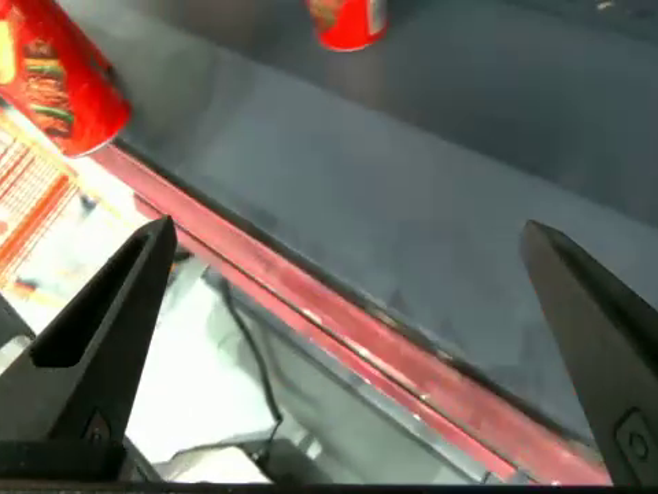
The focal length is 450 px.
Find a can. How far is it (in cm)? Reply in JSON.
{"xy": [346, 32], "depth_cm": 40.1}
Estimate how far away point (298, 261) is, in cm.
34.9
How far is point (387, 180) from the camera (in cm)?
35.5
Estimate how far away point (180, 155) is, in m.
0.414
